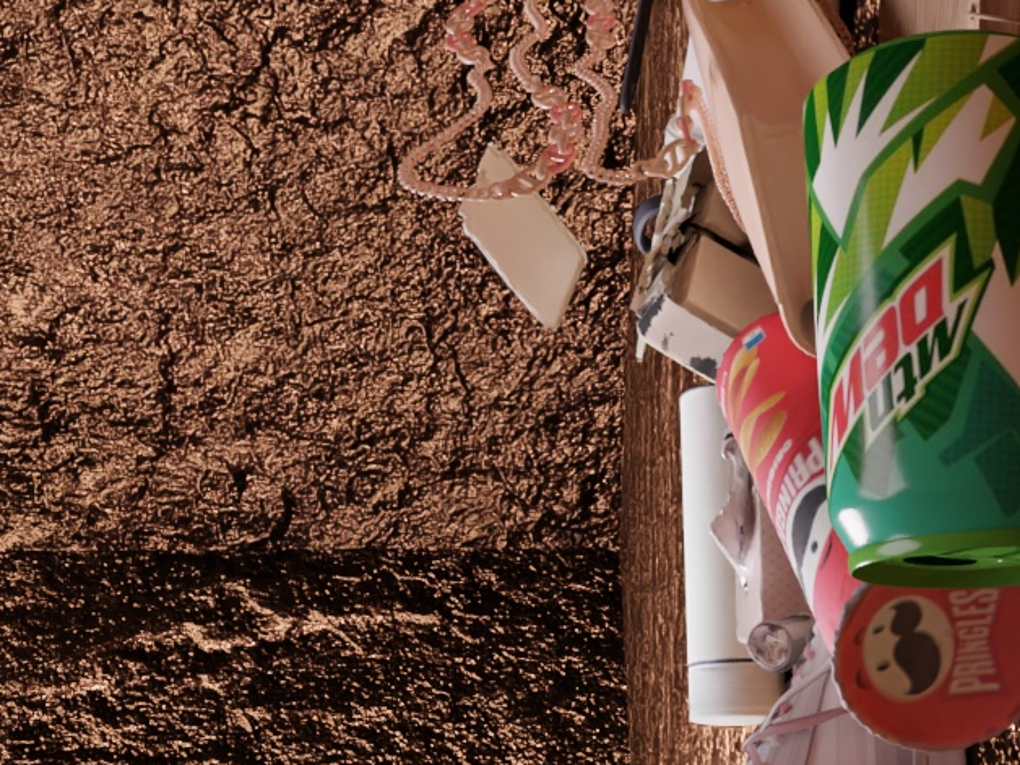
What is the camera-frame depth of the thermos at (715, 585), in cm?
103.0
